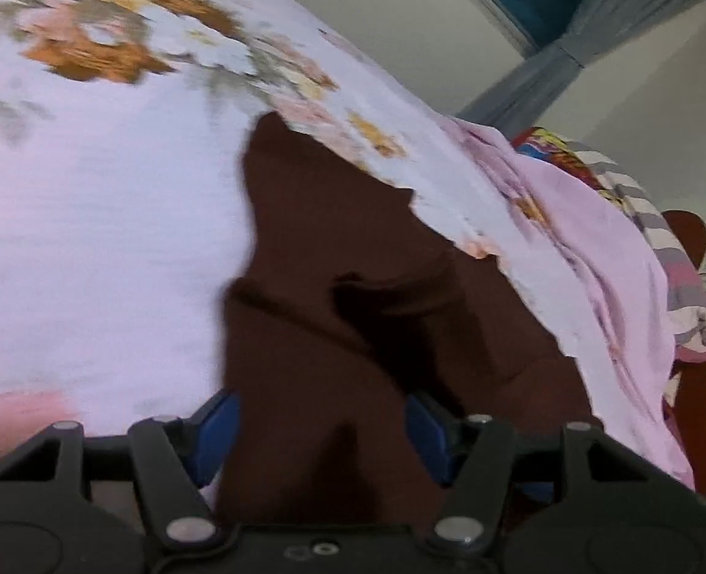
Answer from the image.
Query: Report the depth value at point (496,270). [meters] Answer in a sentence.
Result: From the viewpoint of this photo, point (496,270) is 0.509 meters away.
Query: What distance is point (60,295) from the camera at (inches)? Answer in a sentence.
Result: The distance from the camera to point (60,295) is 5.4 inches.
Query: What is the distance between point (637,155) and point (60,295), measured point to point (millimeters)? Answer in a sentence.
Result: A string stretched from point (637,155) to point (60,295) would measure 1987 millimeters.
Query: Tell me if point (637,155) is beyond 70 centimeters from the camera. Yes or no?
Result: Yes.
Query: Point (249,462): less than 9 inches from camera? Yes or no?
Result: Yes.
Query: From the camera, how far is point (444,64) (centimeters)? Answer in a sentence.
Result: The depth of point (444,64) is 165.1 centimeters.
